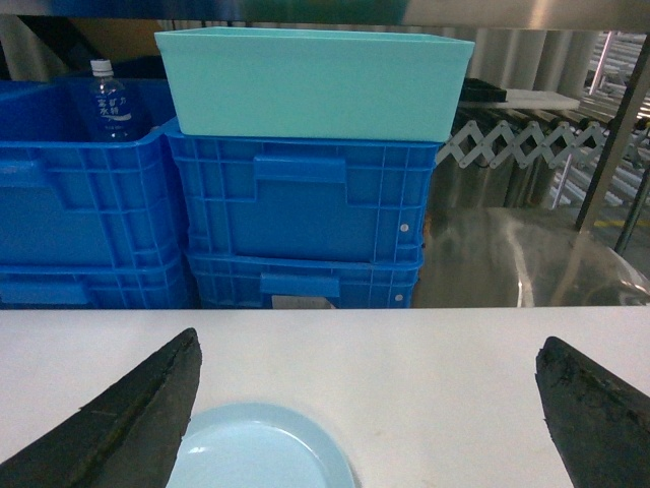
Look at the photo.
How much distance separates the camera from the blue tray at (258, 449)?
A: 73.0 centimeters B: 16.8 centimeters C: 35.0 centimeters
C: 35.0 centimeters
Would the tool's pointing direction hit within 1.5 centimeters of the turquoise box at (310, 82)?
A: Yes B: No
B: No
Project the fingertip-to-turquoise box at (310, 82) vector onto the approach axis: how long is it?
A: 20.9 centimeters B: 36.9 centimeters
B: 36.9 centimeters
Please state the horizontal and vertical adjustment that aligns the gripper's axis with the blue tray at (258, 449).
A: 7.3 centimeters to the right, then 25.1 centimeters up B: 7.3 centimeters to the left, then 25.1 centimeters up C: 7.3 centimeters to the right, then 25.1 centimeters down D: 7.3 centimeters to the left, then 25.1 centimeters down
D: 7.3 centimeters to the left, then 25.1 centimeters down
